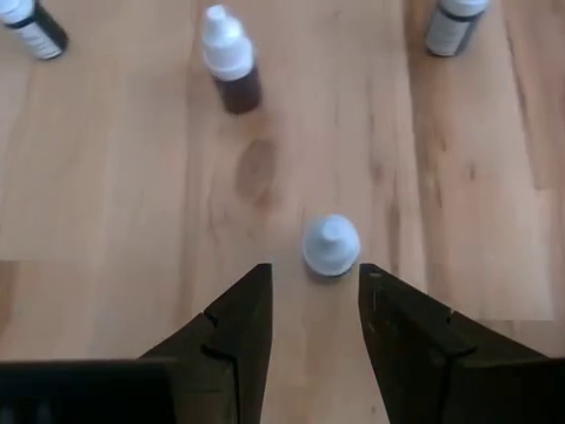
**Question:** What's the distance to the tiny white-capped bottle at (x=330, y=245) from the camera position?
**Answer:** 0.105 meters.

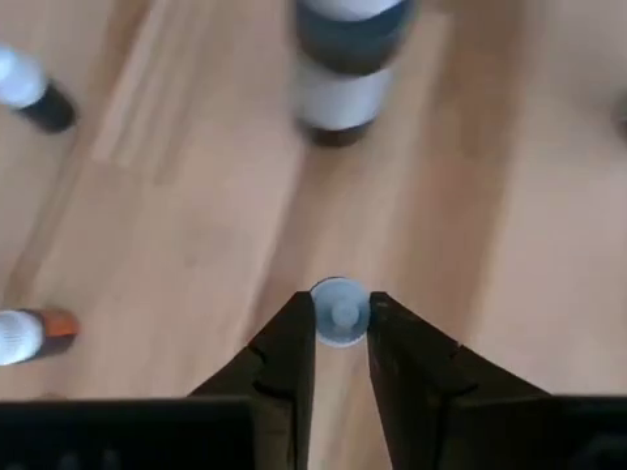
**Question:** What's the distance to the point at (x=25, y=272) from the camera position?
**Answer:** 0.169 meters.

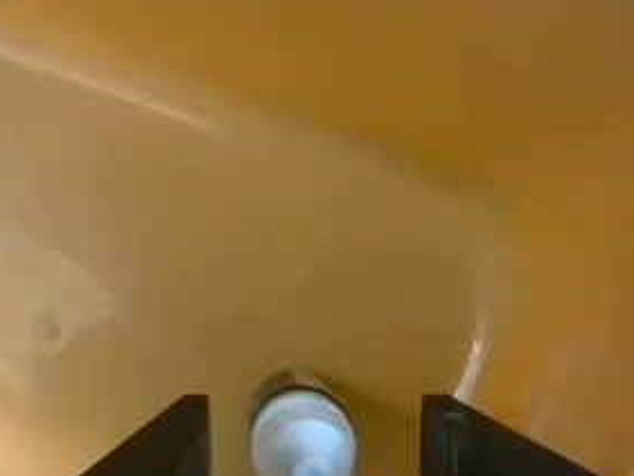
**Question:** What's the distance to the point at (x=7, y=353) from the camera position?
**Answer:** 0.147 meters.

